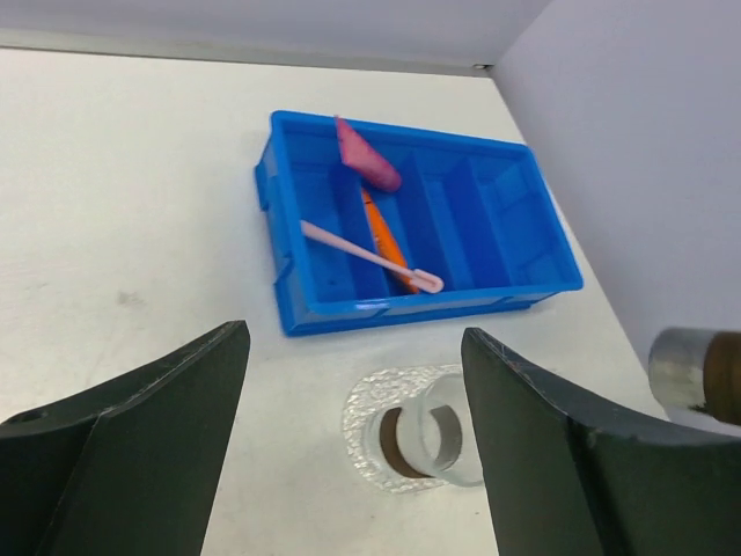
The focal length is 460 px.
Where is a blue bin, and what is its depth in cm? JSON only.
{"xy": [471, 219], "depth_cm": 55.3}
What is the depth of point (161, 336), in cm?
37.9
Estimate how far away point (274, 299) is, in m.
0.437
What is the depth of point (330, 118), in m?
0.441
